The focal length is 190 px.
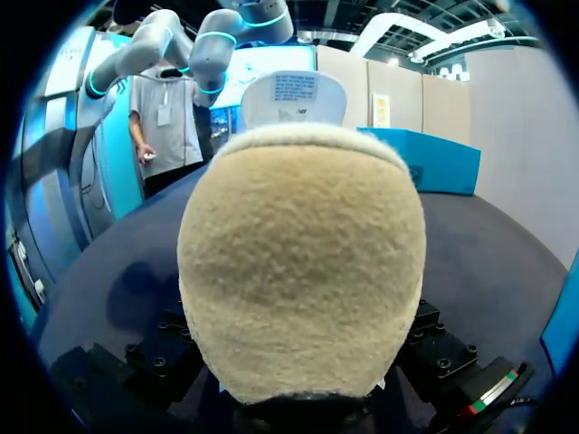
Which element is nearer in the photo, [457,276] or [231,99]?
[457,276]

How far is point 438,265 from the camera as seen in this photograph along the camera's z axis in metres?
0.17

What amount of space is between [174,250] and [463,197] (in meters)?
0.63

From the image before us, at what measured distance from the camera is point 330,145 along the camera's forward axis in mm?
45

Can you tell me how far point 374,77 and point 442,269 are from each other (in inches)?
95.82

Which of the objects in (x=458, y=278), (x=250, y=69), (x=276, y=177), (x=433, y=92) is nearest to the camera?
(x=276, y=177)

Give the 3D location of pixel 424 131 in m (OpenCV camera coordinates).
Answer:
(1.638, -1.217, 1.951)

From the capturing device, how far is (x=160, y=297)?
13.1 centimetres

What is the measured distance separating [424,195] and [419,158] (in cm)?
8.6

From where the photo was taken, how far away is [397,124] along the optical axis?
1940mm

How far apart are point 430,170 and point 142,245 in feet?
1.91

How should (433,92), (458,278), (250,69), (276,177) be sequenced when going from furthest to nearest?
(433,92) → (250,69) → (458,278) → (276,177)

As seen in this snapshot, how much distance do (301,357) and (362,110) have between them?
2.34 m

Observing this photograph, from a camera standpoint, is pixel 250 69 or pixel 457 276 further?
pixel 250 69

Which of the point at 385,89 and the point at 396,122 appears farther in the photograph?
the point at 396,122

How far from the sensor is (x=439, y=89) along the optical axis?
148.0 cm

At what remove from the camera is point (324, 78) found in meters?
0.11

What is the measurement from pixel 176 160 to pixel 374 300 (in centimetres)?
100.5

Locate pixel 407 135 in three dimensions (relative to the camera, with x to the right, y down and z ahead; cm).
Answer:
(22.6, -18.8, 33.4)

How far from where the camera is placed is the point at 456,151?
13.48 inches

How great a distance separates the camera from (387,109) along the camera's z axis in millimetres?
1855

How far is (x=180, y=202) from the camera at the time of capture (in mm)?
347

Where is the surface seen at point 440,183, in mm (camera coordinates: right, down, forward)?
(348, -100, 382)
